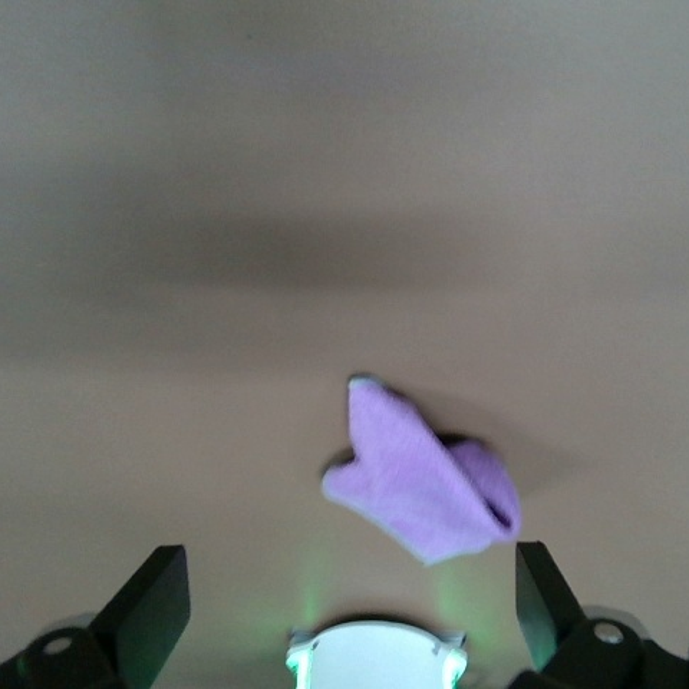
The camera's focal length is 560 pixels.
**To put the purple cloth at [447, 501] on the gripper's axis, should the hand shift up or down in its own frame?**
down

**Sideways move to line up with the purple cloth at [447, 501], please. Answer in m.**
0.051 metres right

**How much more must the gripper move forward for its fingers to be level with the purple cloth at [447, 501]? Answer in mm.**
207 millimetres

